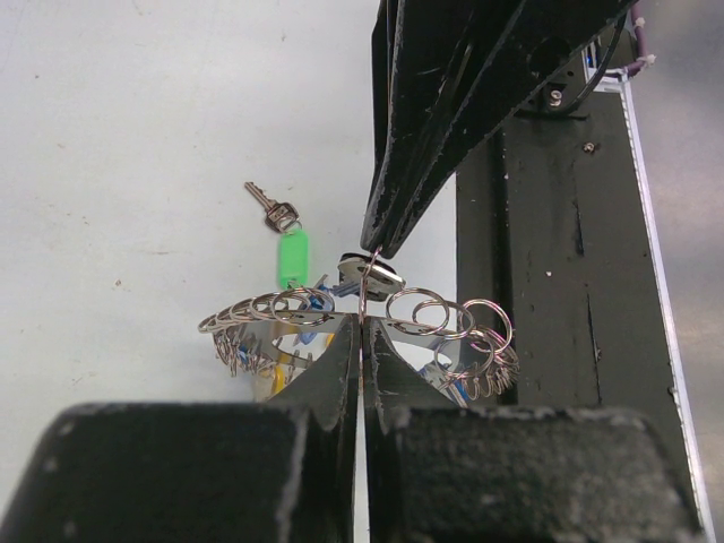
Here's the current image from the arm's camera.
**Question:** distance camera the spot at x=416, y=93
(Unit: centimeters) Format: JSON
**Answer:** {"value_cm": 11.1}

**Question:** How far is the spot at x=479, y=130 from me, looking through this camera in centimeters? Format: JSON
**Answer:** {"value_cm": 11.3}

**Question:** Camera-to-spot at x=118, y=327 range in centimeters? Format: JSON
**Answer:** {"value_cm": 30.1}

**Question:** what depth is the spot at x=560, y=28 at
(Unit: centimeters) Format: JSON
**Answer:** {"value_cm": 9.2}

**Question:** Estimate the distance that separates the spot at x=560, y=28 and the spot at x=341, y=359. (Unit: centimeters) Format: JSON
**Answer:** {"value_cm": 8.7}

